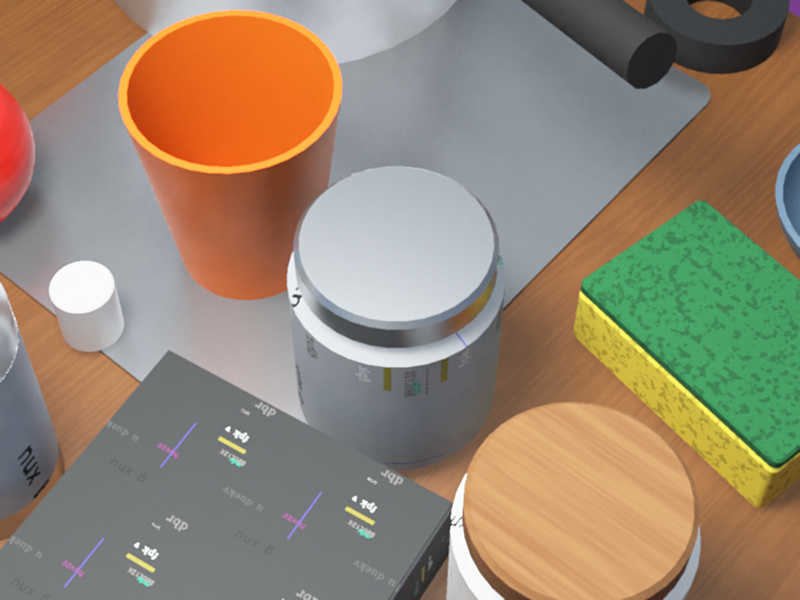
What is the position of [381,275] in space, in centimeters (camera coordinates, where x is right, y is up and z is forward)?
(-0.6, 0.8, 51.6)

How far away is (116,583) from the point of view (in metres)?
0.52

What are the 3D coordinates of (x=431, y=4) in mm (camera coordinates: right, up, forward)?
(15, 138, 713)

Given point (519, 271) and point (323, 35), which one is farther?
point (323, 35)

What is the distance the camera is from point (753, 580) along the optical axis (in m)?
0.56

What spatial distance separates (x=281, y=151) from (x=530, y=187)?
4.36 inches

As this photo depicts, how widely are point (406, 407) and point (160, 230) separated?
0.17 meters

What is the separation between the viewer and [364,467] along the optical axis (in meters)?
0.54

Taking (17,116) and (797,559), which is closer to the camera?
(797,559)

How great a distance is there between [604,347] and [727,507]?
0.257 ft

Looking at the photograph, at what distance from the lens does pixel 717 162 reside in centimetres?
67.8

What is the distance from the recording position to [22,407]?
1.723ft

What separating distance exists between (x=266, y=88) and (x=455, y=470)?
172 mm

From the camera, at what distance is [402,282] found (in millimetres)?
515

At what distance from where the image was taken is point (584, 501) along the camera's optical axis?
1.542 ft

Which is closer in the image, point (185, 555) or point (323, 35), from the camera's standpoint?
point (185, 555)

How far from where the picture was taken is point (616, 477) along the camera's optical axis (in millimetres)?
475

